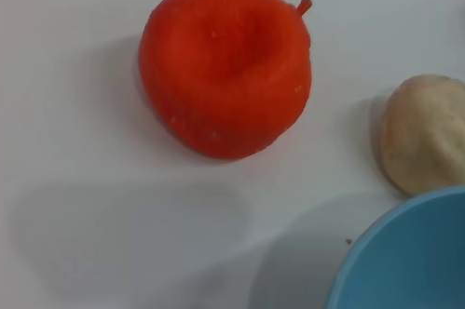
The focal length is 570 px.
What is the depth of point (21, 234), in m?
0.244
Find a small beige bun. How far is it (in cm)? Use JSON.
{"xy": [445, 133], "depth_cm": 26.7}
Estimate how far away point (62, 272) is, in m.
0.240
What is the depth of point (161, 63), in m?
0.247
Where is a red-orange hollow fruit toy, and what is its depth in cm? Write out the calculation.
Position in the image: (224, 67)
Edge pixels: (139, 71), (310, 71)
Apparent span = 310 - 139 = 171 px
True span ≈ 7.8 cm
Distance from the camera = focal length * true span / apparent span = 570 * 7.8 / 171 = 26.0 cm
